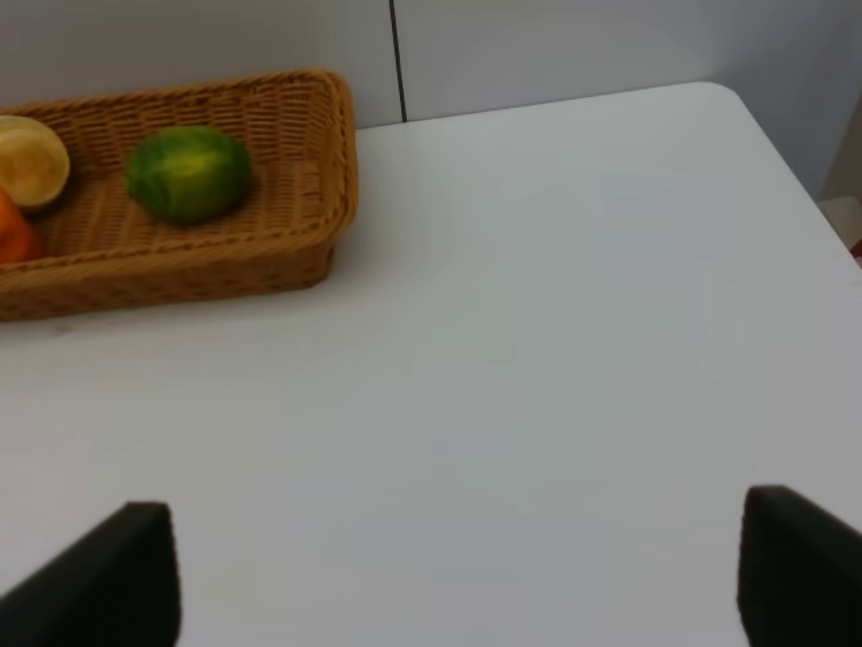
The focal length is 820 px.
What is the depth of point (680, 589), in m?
0.383
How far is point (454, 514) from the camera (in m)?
0.419
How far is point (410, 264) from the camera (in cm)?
55.1
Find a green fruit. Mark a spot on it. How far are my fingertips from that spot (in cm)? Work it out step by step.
Where the fingertips would meet: pixel (451, 529), depth ≈ 12.0 cm
Green fruit: pixel (190, 171), depth ≈ 54.6 cm
Ahead = object depth − fingertip depth = 54.6 − 12.0 = 42.6 cm
Right of the fingertips ≈ -16.4 cm
Down from the fingertips ≈ -13.1 cm
Distance = √(ahead² + right² + down²) = √(42.6² + (-16.4)² + (-13.1)²) = 47.5 cm
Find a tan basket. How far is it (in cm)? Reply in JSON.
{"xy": [115, 256], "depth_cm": 49.6}
